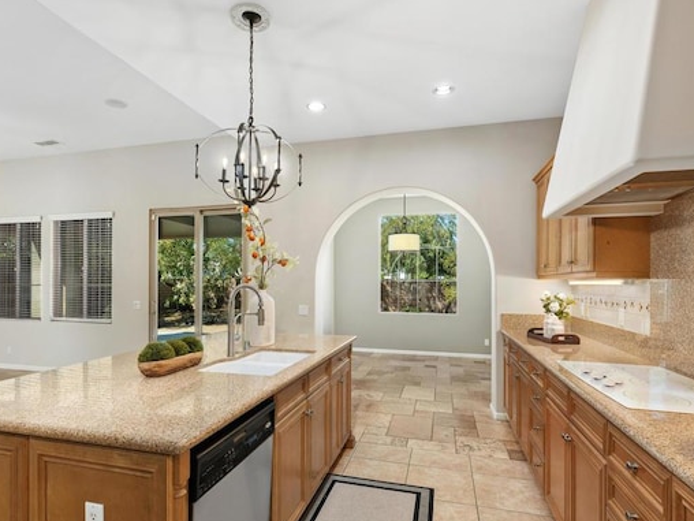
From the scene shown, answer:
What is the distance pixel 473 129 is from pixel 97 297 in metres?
5.39

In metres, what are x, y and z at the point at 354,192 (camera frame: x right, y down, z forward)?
(0.08, -0.77, 4.63)

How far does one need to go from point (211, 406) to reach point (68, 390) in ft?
2.23

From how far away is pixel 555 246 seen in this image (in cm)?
352

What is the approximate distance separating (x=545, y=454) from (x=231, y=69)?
3422mm

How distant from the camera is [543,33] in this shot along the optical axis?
107 inches

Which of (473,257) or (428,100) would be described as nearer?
(428,100)

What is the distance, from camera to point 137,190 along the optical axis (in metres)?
5.49

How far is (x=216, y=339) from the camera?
3.09 meters

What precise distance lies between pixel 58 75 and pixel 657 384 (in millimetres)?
4698

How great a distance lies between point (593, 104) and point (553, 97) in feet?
6.97

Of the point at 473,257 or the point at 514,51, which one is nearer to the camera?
the point at 514,51

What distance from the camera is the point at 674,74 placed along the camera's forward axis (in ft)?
4.58

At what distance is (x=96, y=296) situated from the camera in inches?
222

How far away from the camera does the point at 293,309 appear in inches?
187

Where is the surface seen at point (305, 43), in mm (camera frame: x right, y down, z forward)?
(-288, -1482, 2776)

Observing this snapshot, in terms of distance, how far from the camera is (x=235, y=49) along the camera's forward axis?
2841 mm

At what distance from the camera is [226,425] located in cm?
148

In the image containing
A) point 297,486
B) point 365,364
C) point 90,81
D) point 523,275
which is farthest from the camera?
point 365,364

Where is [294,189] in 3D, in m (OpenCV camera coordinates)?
(-0.62, -0.83, 4.72)

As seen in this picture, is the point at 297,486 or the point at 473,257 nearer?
the point at 297,486

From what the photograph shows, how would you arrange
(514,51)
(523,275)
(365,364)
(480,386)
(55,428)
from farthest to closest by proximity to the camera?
(365,364), (480,386), (523,275), (514,51), (55,428)

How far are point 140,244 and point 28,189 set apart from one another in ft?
7.14
